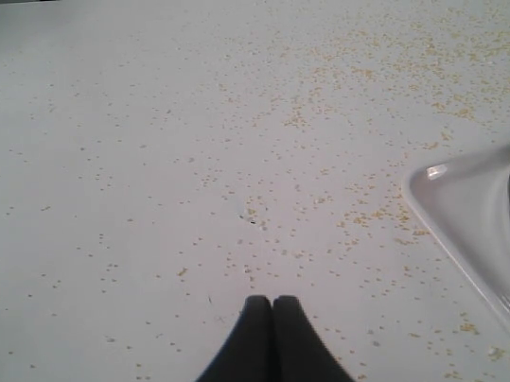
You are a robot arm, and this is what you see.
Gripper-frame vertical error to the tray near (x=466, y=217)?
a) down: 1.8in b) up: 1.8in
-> a
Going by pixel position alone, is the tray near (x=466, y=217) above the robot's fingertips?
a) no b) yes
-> b
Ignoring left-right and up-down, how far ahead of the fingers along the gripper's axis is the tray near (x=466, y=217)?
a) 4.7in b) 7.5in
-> b
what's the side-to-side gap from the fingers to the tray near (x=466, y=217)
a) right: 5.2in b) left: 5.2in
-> a
